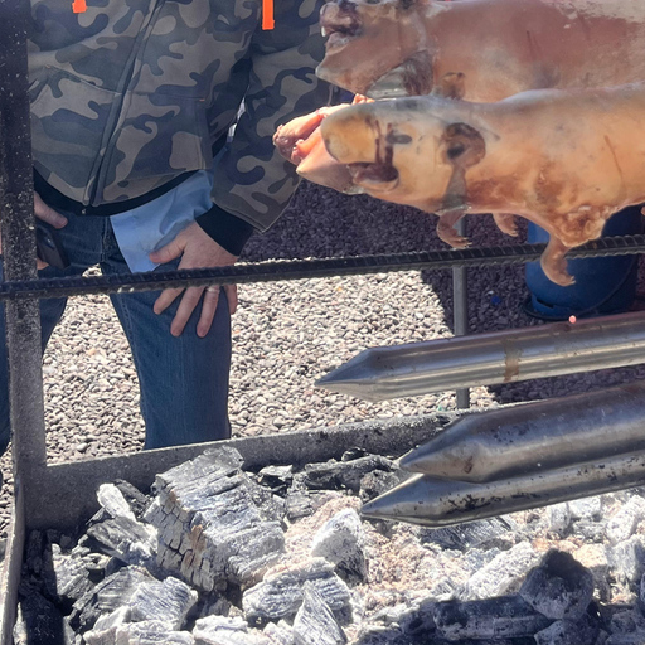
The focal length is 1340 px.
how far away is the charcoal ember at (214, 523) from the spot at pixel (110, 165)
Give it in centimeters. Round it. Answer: 50 cm.
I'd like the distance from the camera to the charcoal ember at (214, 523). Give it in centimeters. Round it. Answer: 162 cm.
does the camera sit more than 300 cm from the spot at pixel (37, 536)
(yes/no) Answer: No.
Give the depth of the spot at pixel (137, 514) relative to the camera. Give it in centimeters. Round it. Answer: 172 cm.
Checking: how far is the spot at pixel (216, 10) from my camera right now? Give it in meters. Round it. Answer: 1.78 m.
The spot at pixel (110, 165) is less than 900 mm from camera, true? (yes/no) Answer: No.
